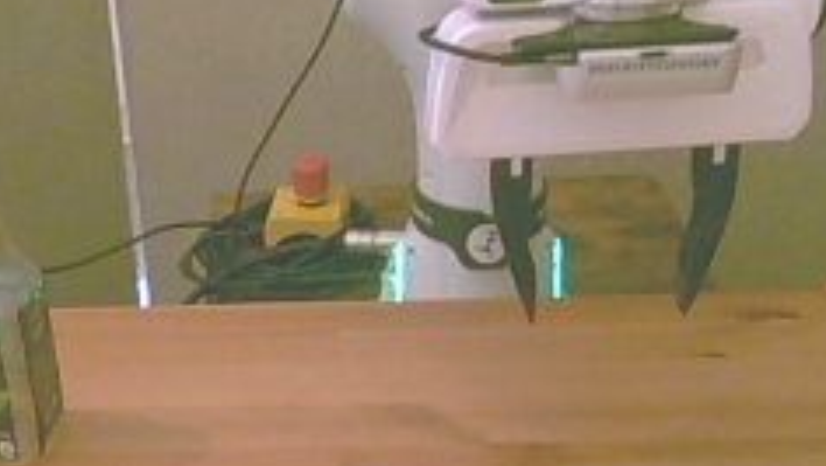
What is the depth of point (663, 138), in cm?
71.8
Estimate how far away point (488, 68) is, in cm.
70.3
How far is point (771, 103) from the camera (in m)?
0.710
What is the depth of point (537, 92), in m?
0.707
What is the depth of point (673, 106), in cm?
71.0
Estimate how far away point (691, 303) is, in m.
0.767
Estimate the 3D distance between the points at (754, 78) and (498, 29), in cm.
13.6
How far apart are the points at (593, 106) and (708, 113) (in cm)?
6.0
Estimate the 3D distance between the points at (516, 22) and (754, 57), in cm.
12.6
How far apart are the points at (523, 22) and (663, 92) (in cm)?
8.5
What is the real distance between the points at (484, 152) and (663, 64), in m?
0.098
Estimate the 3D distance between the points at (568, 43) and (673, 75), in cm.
5.7
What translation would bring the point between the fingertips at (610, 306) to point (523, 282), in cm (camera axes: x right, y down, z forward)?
-5.2, -1.2, -1.9
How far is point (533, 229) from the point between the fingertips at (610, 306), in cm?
7.1
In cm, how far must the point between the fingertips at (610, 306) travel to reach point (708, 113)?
12.1
